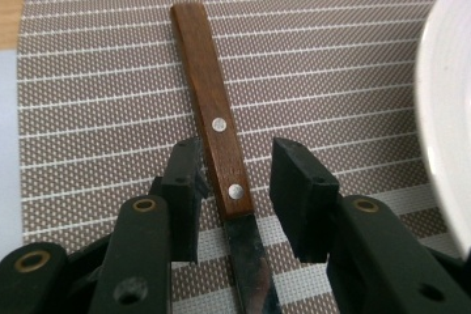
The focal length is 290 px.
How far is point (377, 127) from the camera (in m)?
0.137
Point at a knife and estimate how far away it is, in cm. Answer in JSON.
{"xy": [216, 127], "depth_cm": 11.7}
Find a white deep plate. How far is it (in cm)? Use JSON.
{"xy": [452, 50], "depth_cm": 11.4}
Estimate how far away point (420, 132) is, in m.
0.096
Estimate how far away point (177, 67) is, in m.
0.133
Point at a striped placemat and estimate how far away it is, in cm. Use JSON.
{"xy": [317, 55], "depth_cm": 14.5}
